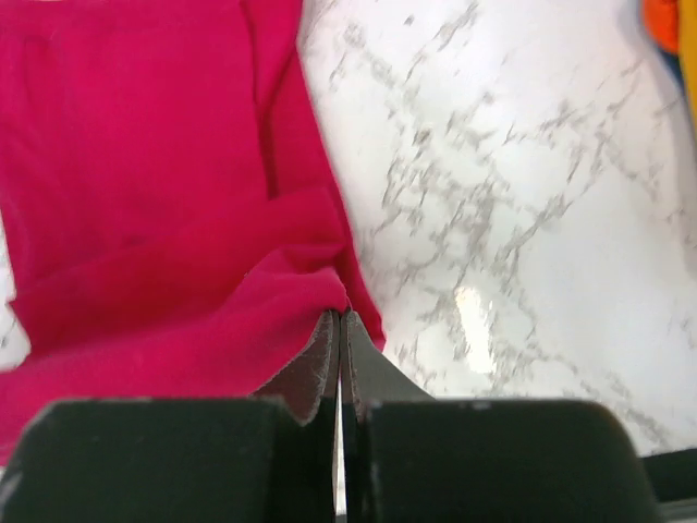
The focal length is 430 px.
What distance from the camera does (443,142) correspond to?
28.1cm

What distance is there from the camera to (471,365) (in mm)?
271

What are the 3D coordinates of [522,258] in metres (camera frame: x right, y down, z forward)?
(0.112, -0.002, 0.270)

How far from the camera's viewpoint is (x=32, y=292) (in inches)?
11.45

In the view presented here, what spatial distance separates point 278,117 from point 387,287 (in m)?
0.137

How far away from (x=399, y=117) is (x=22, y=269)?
28.9 centimetres

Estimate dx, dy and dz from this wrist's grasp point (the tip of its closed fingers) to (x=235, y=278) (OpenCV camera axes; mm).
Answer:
(-71, -10, 134)

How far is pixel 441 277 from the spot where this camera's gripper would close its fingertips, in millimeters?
143

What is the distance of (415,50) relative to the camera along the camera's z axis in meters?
0.287

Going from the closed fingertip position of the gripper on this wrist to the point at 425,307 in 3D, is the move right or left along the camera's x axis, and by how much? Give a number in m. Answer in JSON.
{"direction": "right", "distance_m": 0.053}

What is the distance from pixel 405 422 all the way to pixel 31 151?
370 mm

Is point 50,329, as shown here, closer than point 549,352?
No

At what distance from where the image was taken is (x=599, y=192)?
10.50 inches

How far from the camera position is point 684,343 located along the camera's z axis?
0.256 meters

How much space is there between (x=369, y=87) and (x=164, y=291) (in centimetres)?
19.6

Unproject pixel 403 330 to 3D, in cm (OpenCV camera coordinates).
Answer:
(3.7, 4.4, 27.7)

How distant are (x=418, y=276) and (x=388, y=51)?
15.4 cm

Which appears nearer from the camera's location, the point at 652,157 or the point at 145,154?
the point at 652,157

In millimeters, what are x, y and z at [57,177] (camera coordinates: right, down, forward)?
(-208, -61, 303)

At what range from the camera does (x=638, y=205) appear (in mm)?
263

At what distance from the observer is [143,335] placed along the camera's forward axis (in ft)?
0.910

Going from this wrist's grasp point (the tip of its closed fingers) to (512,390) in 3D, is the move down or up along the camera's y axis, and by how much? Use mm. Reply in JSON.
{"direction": "down", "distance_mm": 60}

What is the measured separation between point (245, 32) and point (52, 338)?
0.816 feet

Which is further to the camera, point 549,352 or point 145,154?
point 145,154

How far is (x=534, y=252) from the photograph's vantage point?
10.62 inches
